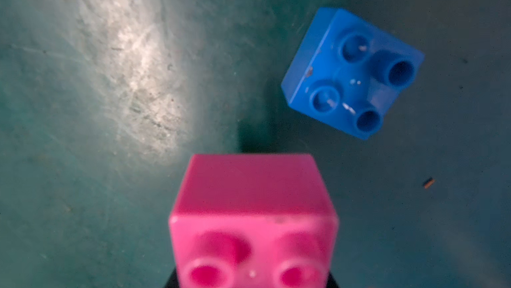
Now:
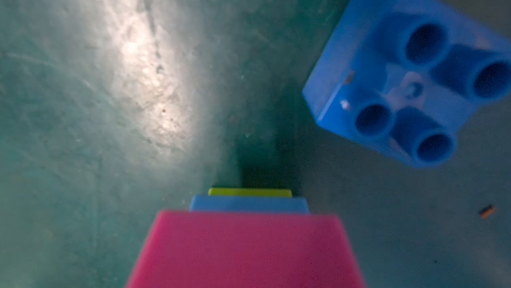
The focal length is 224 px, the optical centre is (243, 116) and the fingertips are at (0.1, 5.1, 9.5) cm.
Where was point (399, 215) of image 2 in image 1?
[360, 186]
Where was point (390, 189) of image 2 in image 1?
[352, 164]
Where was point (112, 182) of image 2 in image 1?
[126, 161]
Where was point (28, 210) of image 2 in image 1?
[50, 187]
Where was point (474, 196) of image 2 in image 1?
[418, 171]
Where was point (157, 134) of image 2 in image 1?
[165, 119]
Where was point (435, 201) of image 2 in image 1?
[388, 175]
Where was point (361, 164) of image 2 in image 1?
[328, 143]
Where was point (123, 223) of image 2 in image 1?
[132, 198]
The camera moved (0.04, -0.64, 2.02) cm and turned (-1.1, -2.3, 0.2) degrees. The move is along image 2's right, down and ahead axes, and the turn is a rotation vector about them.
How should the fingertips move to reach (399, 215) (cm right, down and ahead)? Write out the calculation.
Match in image 1: (360, 186)
Lens distortion: small
Without the rotation = (360, 186) rotated by (1.1, 2.3, -0.2) degrees = (371, 182)
Shift in y = 182 - 215 = -33 px
Pixels from centre = 182 - 116 = 66 px
Depth = (focal length · move down - pixels from centre · move ahead) / shift = (224 · (-0.64) - 66 · 2.02) / (-33) = (-143.36 - 133.32) / (-33) = -276.68 / (-33) = 8.4 cm
Right of the camera ≈ 5.8 cm
Down from the camera ≈ 3.5 cm
From the fingertips = (right, down, depth) - fingertips = (5.8, 3.5, 8.4) - (0.1, 5.1, 9.5) = (5.7, -1.6, -1.1) cm
Between the fingers? no
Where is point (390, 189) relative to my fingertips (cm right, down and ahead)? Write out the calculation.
Match in image 1: (352, 164)
Lens distortion: small
Without the rotation = (352, 164) rotated by (1.1, 2.3, -0.2) degrees = (363, 160)
Shift in y = 160 - 189 = -29 px
Pixels from centre = 160 - 116 = 44 px
Depth = (focal length · move down - pixels from centre · move ahead) / shift = (224 · (-0.64) - 44 · 2.02) / (-29) = (-143.36 - 88.88) / (-29) = -232.24 / (-29) = 8.0 cm
Right of the camera = (x - centre x) · depth / focal length = (390 - 243) · 8.0 / 224 = 5.2 cm
Down from the camera = (y - centre y) · depth / focal length = (189 - 116) · 8.0 / 224 = 2.6 cm
From the fingertips = (right, down, depth) - fingertips = (5.2, 2.6, 8.0) - (0.1, 5.1, 9.5) = (5.1, -2.5, -1.5) cm
Between the fingers? no
